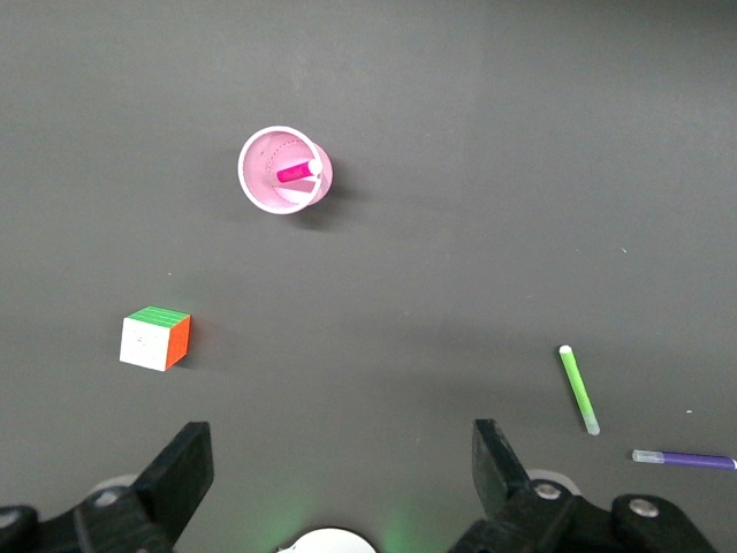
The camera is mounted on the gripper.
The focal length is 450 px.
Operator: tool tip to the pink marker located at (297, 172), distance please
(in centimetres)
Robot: 37.0
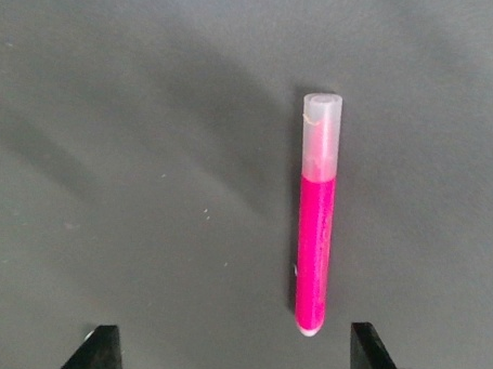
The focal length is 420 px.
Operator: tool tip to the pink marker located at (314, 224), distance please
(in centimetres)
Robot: 6.9
